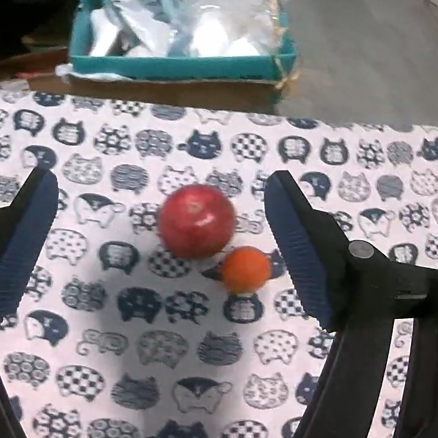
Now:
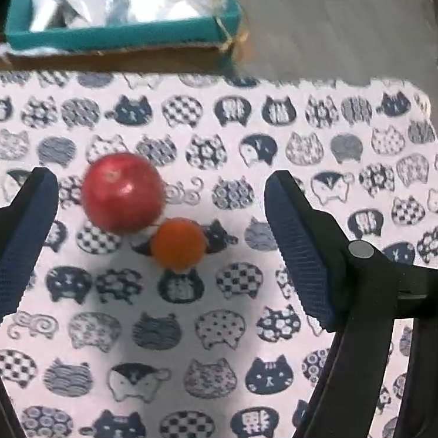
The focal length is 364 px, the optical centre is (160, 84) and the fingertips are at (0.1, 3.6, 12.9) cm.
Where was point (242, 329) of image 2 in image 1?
[295, 347]
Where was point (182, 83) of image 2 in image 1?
[249, 121]
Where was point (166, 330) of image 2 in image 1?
[228, 347]
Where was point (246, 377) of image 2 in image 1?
[296, 389]
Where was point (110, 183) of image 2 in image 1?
[191, 213]
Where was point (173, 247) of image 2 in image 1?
[240, 272]
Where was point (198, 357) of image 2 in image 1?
[256, 372]
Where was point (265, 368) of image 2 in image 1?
[312, 382]
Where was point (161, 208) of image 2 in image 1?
[230, 237]
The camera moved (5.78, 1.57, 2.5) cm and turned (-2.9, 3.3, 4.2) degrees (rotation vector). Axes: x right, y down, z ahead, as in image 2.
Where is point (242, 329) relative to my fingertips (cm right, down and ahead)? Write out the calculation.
Match in image 1: (295, 347)
Lens distortion: too large to triangulate
Depth by eye ≈ 24.5 cm
Right of the camera ≈ 6.8 cm
Down from the camera ≈ 20.3 cm
From the fingertips = (right, down, depth) - fingertips = (6.8, 20.3, 24.5) - (0.1, 3.6, 12.9) = (6.7, 16.7, 11.6) cm
Would closing now pinch that exact spot? no
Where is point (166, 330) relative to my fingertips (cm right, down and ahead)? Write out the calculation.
Match in image 1: (228, 347)
Lens distortion: too large to triangulate
Depth by eye ≈ 25.0 cm
Right of the camera ≈ 0.5 cm
Down from the camera ≈ 20.3 cm
From the fingertips = (right, down, depth) - fingertips = (0.5, 20.3, 25.0) - (0.1, 3.6, 12.9) = (0.4, 16.7, 12.1) cm
Would closing now pinch that exact spot? no
